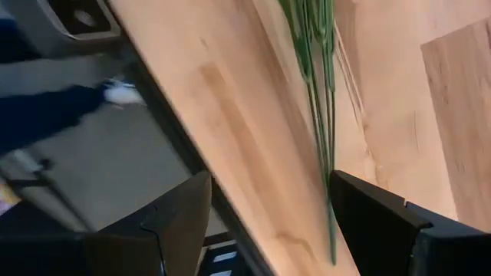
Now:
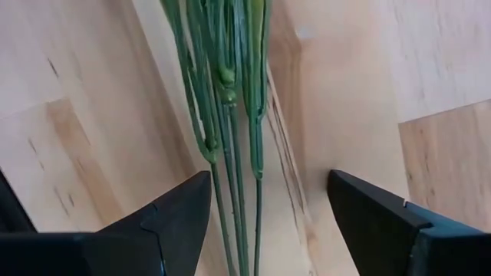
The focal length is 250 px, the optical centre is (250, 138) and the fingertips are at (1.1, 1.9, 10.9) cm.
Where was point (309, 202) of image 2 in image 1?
[365, 102]
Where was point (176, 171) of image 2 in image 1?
[279, 93]
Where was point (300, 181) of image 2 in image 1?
[357, 91]
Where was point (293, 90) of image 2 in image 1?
[351, 34]
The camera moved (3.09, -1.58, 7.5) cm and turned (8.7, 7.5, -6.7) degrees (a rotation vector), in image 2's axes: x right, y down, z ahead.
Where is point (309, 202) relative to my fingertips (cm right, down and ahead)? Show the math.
In image 1: (365, 102)
Lens distortion: small
Without the rotation = (365, 102) rotated by (-8.7, -7.5, 6.7) degrees = (328, 152)
Shift in y = 152 - 202 = -50 px
Pixels from centre = 152 - 138 = 14 px
Depth = (focal length × move down - pixels from centre × move ahead) / shift = (250 × (-1.58) - 14 × 7.5) / (-50) = (-395 - 105) / (-50) = -500 / (-50) = 10.0 cm
Right of the camera = (x - centre x) × depth / focal length = (309 - 250) × 10.0 / 250 = 2.4 cm
Down from the camera = (y - centre y) × depth / focal length = (202 - 138) × 10.0 / 250 = 2.6 cm
Offset = (right, down, depth) - fingertips = (2.4, 2.6, 10.0) - (1.1, 1.9, 10.9) = (1.3, 0.7, -0.9) cm
If I closed now, would that point be between the fingertips? yes
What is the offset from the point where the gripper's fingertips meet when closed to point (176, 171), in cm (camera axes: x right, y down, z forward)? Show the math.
In image 1: (279, 93)
Lens distortion: small
Without the rotation = (279, 93) rotated by (-8.7, -7.5, 6.7) degrees = (249, 133)
Shift in x = 249 - 176 = 73 px
Pixels from centre = 249 - 250 = -1 px
Depth = (focal length × move right - pixels from centre × move ahead) / shift = (250 × 3.09 - (-1) × 7.5) / 73 = (772.5 - (-7.5)) / 73 = 780 / 73 = 10.7 cm
Right of the camera = (x - centre x) × depth / focal length = (176 - 250) × 10.7 / 250 = -3.2 cm
Down from the camera = (y - centre y) × depth / focal length = (171 - 138) × 10.7 / 250 = 1.4 cm
Offset = (right, down, depth) - fingertips = (-3.2, 1.4, 10.7) - (1.1, 1.9, 10.9) = (-4.3, -0.5, -0.2) cm
If I closed now, would that point be between the fingertips? maybe
